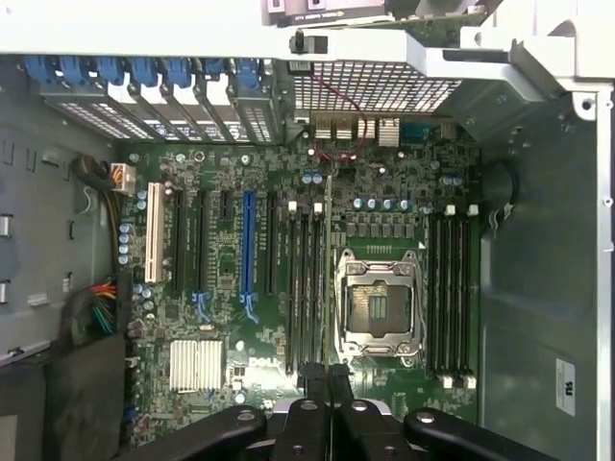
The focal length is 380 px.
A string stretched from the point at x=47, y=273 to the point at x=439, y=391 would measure 325 mm.
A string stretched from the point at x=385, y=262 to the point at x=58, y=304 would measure 256 mm.
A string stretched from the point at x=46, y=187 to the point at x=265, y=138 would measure 163 mm.
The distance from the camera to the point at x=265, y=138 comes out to 319 mm.
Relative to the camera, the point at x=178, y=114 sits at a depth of 266 mm.
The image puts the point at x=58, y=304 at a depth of 265 mm.
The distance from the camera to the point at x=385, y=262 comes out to 332 mm.
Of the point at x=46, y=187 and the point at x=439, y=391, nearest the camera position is the point at x=46, y=187.
